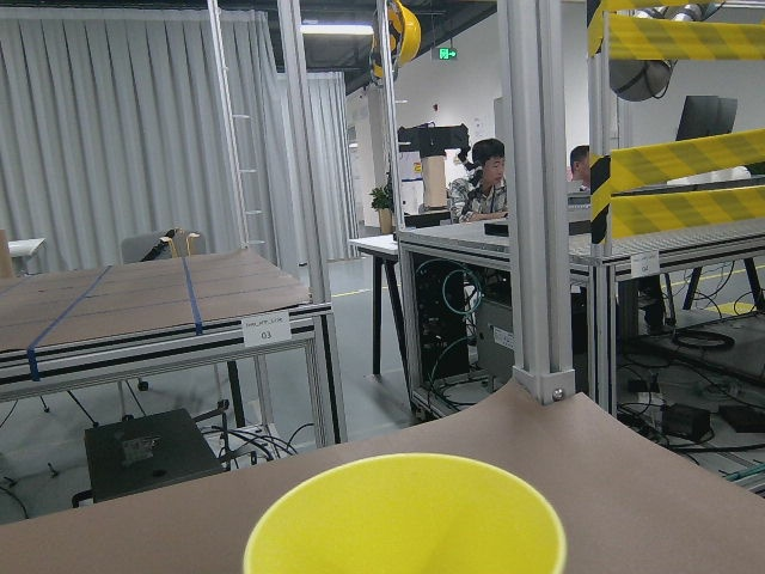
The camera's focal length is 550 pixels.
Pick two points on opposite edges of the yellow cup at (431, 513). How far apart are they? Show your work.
Physical size ≈ 8.0 cm
Opposite edges: (265, 513), (555, 513)
Size in the image = 555 − 265 = 290 px
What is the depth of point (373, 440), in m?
0.389
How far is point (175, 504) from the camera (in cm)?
33.4
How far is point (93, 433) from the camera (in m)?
1.640
